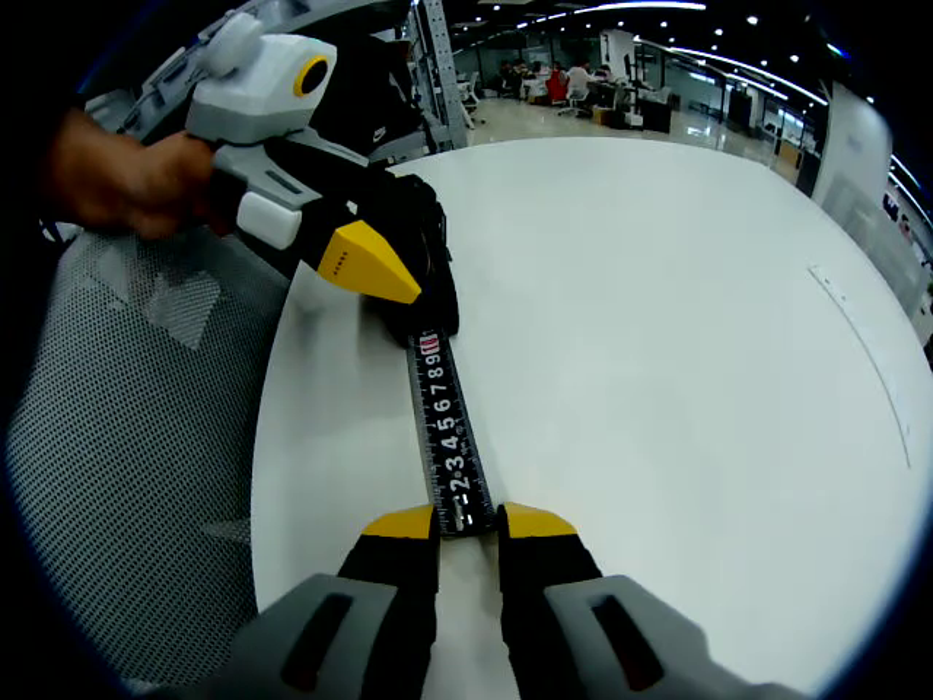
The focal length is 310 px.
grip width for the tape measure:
2.3 cm.
